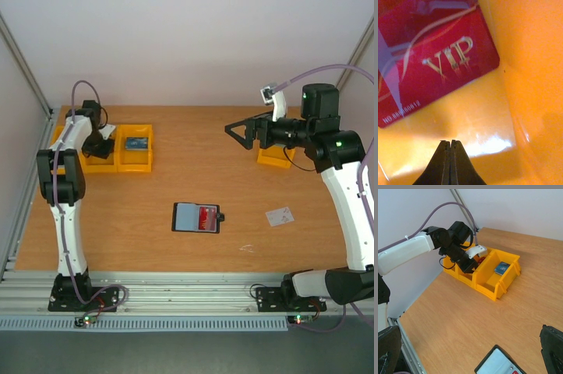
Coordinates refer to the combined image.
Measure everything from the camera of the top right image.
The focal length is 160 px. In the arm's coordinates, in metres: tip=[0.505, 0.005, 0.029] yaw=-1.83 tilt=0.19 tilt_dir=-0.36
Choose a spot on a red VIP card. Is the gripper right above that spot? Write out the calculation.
Red VIP card: pixel (430, 67)
Going straight down, the gripper lands at: (450, 134)
Offset right in the picture ~ -0.011 m
Offset up in the picture ~ 0.049 m
Picture right, in the arm's axes = (cos(yaw), sin(yaw)) = (cos(-1.83), sin(-1.83)) = (-0.256, -0.967)
Picture up, in the arm's axes = (-sin(yaw), cos(yaw)) = (0.967, -0.256)
Move = offset right * picture right + offset up * picture up = -0.011 * (-0.256, -0.967) + 0.049 * (0.967, -0.256) = (0.050, -0.002) m
Target = tip + move = (0.505, 0.005) + (0.050, -0.002) = (0.555, 0.003) m
Length of the move = sqrt(0.050**2 + (-0.002)**2) = 0.050 m
Lined up (within 0.02 m)? 0.050 >= 0.02, so no
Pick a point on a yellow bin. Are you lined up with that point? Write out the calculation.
Yellow bin: pixel (538, 79)
Going straight down, the gripper lands at: (450, 134)
Offset right in the picture ~ 0.044 m
Offset up in the picture ~ 0.044 m
Picture right, in the arm's axes = (cos(yaw), sin(yaw)) = (cos(-1.83), sin(-1.83)) = (-0.256, -0.967)
Picture up, in the arm's axes = (-sin(yaw), cos(yaw)) = (0.967, -0.256)
Move = offset right * picture right + offset up * picture up = 0.044 * (-0.256, -0.967) + 0.044 * (0.967, -0.256) = (0.031, -0.054) m
Target = tip + move = (0.505, 0.005) + (0.031, -0.054) = (0.536, -0.049) m
Length of the move = sqrt(0.031**2 + (-0.054)**2) = 0.062 m
Lined up (within 0.02 m)? 0.062 >= 0.02, so no
